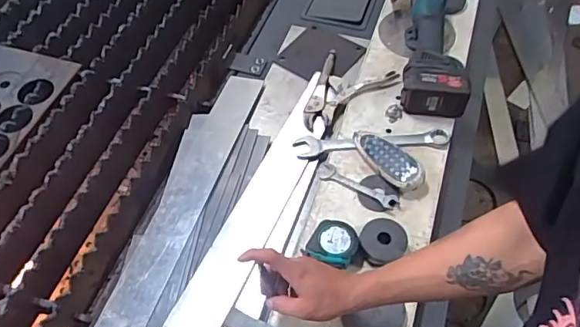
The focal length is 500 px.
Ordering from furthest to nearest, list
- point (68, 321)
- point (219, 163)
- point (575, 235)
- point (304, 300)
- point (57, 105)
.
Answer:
1. point (57, 105)
2. point (219, 163)
3. point (68, 321)
4. point (304, 300)
5. point (575, 235)

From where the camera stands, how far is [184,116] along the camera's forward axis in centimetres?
103.2

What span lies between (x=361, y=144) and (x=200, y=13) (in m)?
0.589

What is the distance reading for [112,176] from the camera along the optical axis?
97.0 centimetres

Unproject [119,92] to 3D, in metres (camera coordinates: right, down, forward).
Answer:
(-0.375, -0.155, 1.098)

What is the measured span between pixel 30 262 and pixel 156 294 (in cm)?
25.1

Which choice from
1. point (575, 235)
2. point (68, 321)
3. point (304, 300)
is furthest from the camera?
point (68, 321)

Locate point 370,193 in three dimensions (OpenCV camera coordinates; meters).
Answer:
(0.141, 0.053, 0.863)

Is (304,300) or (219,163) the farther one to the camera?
(219,163)

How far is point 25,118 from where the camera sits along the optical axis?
1.017m

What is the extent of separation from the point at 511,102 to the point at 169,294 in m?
1.605

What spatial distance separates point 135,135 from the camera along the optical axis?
102.4 cm

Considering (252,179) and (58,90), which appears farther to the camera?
(58,90)

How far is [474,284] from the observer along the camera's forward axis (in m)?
0.528

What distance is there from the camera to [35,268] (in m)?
0.866

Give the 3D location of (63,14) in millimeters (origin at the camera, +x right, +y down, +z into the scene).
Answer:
(-562, -370, 1238)

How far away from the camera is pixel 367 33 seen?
114.3 cm

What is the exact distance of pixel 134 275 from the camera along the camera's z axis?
81.7 centimetres

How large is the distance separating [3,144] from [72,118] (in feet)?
0.454

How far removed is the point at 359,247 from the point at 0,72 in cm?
87.6

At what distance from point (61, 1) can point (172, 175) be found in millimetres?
671

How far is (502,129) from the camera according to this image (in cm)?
184.7

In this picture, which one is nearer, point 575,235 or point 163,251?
point 575,235
